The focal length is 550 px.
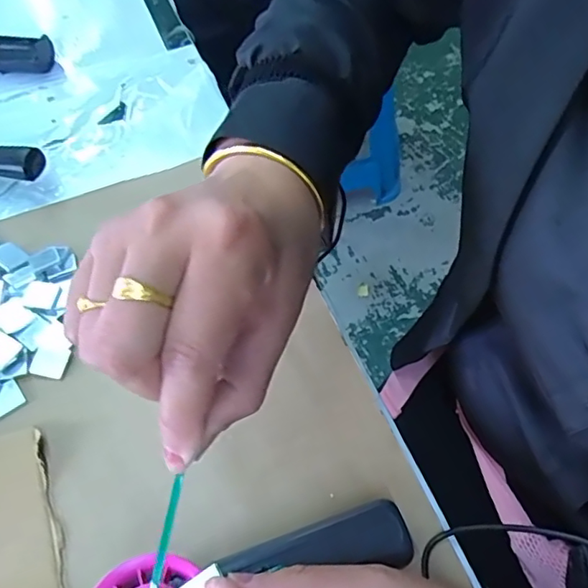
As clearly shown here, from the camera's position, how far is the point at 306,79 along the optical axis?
285 mm

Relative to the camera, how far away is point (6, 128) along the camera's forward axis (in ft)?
1.697

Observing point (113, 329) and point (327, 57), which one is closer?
point (113, 329)

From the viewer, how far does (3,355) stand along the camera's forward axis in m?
0.367

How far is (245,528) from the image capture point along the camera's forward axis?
30.1 centimetres

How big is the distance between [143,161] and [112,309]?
306mm

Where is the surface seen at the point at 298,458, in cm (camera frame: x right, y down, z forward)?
(0.3, 9.9, 32.4)

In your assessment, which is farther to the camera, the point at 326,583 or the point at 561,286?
the point at 326,583

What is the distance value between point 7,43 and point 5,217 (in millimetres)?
201

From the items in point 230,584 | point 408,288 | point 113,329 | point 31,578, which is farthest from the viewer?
point 408,288

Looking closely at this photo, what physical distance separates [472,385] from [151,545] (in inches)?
8.85

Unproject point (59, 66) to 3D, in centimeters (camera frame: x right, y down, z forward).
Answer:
(-21.6, -21.1, 56.2)

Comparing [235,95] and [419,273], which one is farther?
[419,273]

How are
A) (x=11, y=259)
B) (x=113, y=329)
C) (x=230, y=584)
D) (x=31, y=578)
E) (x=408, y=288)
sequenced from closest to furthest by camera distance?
(x=113, y=329), (x=230, y=584), (x=31, y=578), (x=11, y=259), (x=408, y=288)

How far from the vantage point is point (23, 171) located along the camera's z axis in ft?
1.447

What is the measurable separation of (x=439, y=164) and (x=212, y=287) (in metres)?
1.366

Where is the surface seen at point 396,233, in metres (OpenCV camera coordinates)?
(0.253, -0.144, 1.330)

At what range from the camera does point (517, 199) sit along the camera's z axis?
0.209 m

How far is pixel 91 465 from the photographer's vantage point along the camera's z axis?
331mm

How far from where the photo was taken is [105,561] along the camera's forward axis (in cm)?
30.4

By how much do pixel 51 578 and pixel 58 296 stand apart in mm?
178

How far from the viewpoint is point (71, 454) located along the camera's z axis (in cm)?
33.6
